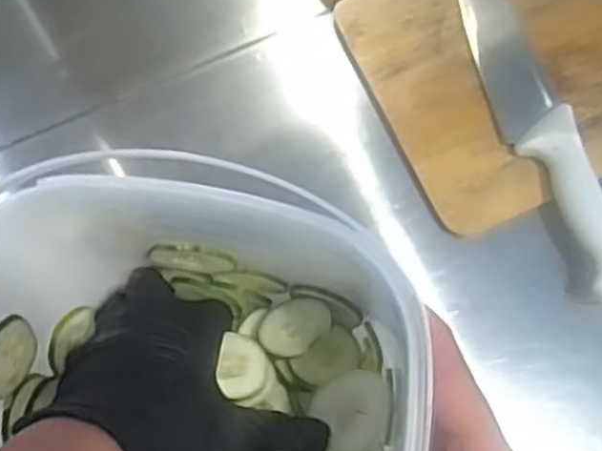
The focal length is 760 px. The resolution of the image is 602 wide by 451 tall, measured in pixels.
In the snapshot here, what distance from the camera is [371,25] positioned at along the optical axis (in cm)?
55.8

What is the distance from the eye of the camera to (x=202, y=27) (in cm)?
55.5

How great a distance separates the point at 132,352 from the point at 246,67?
0.856 ft

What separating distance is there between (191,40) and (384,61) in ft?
0.454

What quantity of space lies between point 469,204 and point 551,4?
16.3cm

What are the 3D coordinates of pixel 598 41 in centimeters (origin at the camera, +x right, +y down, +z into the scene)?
(21.3, -13.0, 54.4)

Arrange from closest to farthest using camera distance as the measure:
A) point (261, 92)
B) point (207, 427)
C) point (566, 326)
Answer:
point (207, 427) < point (261, 92) < point (566, 326)

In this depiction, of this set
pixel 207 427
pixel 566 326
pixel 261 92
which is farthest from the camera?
pixel 566 326

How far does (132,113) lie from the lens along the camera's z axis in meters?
0.570

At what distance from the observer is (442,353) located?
0.305 meters

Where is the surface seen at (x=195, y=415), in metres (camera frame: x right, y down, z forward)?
(-0.051, 0.091, 0.359)

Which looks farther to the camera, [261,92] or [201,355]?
[261,92]

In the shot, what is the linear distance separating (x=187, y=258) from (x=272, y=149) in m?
0.162

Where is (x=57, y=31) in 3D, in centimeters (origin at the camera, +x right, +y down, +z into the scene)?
(-16.9, -13.3, 54.8)

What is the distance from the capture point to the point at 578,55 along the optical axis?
0.542 m

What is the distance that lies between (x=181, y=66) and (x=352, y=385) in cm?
27.9

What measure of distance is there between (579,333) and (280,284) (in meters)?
0.699

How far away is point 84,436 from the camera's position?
1.031 ft

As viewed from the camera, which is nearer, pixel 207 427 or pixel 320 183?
pixel 207 427

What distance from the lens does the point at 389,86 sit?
0.542 m

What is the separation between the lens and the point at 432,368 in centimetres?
30.0

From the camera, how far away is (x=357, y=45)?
556 millimetres

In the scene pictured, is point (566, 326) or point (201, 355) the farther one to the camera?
point (566, 326)
